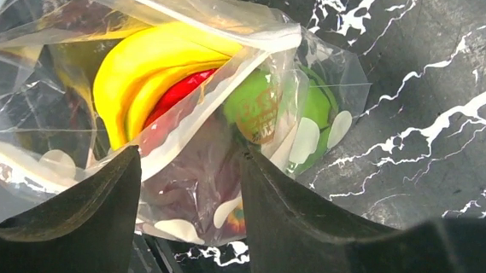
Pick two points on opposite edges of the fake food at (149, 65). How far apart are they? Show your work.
True size ≈ 4.9 cm
Edge pixels: (126, 37), (169, 89)
Size in pixels = √((169 − 126)² + (89 − 37)²) = 67 px
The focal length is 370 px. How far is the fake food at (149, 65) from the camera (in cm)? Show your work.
Distance from the camera = focal length × true size / size in pixels = 370 × 4.9 / 67 = 27.1 cm
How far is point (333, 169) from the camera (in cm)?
30.0
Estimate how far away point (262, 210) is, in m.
0.099
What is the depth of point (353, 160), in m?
0.292
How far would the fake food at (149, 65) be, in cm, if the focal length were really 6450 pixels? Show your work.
Distance from the camera = focal length × true size / size in pixels = 6450 × 4.9 / 67 = 471.7 cm
